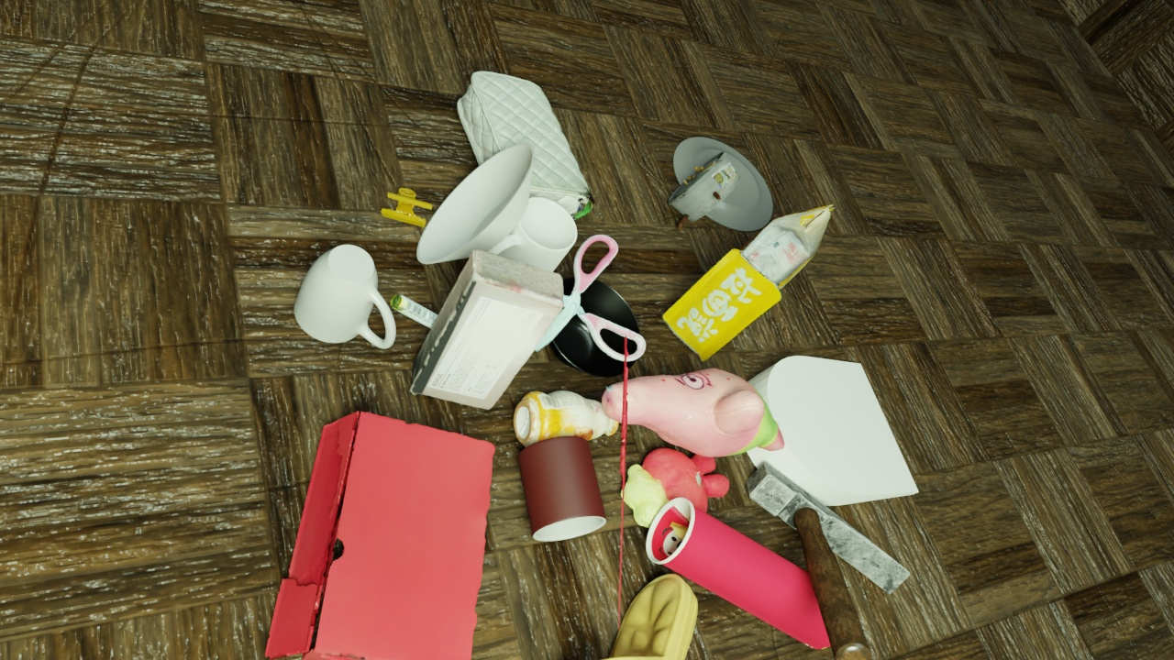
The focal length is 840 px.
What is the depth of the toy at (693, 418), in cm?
90.8
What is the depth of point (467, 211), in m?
0.899
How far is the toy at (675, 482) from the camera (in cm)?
91.1
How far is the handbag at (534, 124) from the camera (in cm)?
105.7
